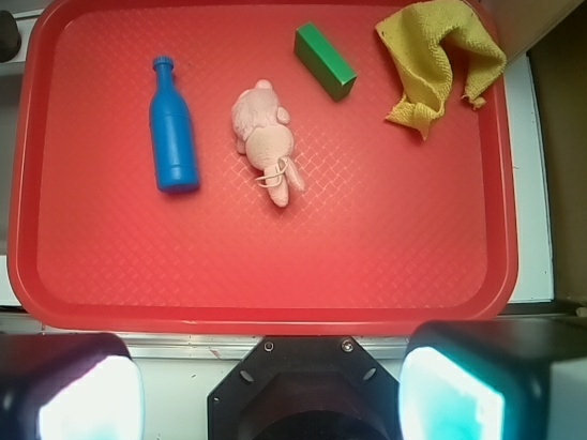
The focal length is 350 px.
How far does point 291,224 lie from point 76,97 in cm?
22.2

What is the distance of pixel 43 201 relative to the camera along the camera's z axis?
0.920 ft

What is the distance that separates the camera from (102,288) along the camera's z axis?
10.86 inches

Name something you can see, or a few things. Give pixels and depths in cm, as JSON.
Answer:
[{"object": "blue bottle", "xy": [174, 140], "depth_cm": 26.4}, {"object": "red tray", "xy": [254, 277], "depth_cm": 28.6}, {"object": "green block", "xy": [322, 60], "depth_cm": 28.1}, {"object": "crumpled yellow cloth", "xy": [437, 58], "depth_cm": 28.1}, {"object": "pink plush bunny", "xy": [265, 140], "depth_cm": 25.8}]

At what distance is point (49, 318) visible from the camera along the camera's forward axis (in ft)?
0.85

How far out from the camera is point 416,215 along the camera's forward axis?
11.88 inches

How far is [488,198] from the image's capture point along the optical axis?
1.002ft

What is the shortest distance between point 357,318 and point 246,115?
0.585 feet

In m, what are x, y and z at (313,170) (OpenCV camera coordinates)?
(0.017, -0.041, 0.299)

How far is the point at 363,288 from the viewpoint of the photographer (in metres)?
0.29

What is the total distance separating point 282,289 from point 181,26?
0.25 meters

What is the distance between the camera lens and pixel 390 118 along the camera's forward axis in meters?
0.31

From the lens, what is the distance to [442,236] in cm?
30.2

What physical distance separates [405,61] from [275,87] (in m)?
0.11

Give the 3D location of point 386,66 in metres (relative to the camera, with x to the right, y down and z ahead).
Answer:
(0.081, -0.134, 0.314)
